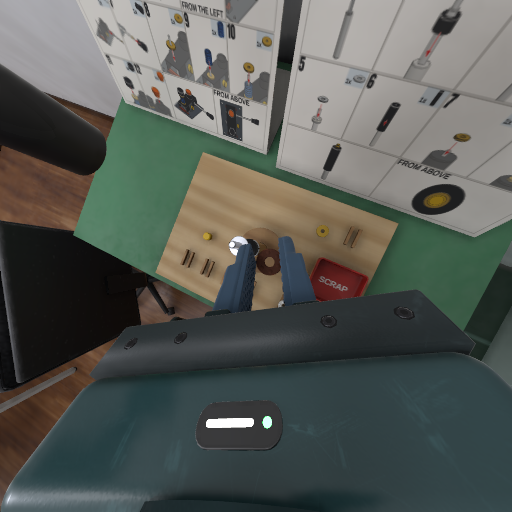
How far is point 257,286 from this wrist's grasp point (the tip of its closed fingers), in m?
0.273

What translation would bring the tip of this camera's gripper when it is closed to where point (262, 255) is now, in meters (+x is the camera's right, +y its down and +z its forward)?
(-0.003, 0.004, 0.003)

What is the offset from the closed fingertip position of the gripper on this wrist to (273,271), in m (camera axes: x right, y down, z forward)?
(0.006, 0.017, 0.002)

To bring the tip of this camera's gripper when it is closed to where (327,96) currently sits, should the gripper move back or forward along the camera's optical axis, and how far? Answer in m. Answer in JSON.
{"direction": "forward", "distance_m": 0.129}

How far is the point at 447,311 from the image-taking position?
36.6 centimetres

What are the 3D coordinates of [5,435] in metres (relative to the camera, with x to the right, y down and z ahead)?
(-2.217, 1.589, 1.613)

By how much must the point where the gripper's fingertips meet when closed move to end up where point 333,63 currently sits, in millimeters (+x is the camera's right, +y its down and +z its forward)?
(97, -260, 98)

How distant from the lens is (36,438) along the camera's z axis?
5.093 ft

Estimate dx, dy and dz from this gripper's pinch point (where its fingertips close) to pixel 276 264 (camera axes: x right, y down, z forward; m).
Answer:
(0.008, 0.012, 0.001)

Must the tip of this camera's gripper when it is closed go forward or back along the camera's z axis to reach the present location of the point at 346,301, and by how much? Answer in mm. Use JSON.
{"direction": "back", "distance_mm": 92}

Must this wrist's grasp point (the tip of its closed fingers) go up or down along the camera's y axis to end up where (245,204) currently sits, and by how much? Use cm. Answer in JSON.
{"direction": "up", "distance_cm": 11.4}

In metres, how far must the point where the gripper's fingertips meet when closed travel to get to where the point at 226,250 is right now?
0.286

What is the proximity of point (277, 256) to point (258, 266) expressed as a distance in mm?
18

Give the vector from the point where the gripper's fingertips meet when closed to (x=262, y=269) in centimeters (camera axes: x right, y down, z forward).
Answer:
(-0.3, 1.6, 0.3)

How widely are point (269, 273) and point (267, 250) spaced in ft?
0.064

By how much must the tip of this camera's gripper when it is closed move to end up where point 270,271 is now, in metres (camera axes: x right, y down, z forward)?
(0.003, 0.017, 0.001)

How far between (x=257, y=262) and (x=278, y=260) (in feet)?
0.059

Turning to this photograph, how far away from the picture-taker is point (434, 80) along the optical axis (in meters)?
0.225

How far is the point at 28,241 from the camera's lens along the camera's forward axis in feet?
1.638

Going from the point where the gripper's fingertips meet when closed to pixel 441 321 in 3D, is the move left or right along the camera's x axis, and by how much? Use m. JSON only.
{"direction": "right", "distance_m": 0.039}
